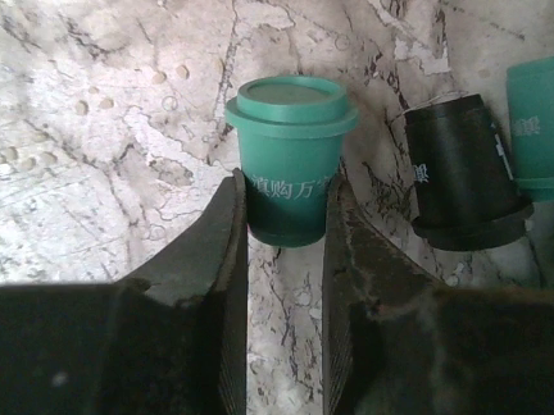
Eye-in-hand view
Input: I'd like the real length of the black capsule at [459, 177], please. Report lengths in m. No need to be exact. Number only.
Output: 0.05
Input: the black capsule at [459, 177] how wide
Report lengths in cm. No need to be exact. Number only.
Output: 3
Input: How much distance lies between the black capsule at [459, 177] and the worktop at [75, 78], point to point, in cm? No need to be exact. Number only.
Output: 12
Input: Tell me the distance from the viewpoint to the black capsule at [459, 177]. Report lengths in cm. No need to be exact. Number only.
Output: 15
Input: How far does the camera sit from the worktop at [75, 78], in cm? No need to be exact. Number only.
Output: 15
